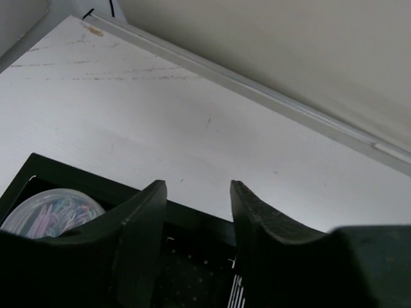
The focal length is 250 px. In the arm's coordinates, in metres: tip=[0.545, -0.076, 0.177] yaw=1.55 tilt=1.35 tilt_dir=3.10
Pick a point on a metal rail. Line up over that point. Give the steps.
Metal rail: at (276, 103)
Spot straight below the gripper: (187, 231)
Gap right in the picture: about 0.129 m
Gap up in the picture: about 0.192 m
Picture right, in the arm's axes = (cos(yaw), sin(yaw)) = (cos(1.55), sin(1.55)) = (0.021, 1.000)
Picture up, in the arm's axes = (-sin(yaw), cos(yaw)) = (-1.000, 0.021)
Move = gap right * picture right + gap up * picture up = 0.129 * (0.021, 1.000) + 0.192 * (-1.000, 0.021) = (-0.189, 0.133) m
Target = tip + move = (0.545, -0.076) + (-0.189, 0.133) = (0.356, 0.057) m
Length of the move = sqrt((-0.189)^2 + 0.133^2) = 0.231 m
Lined up already (within 0.02 m)? 0.231 >= 0.02, so no
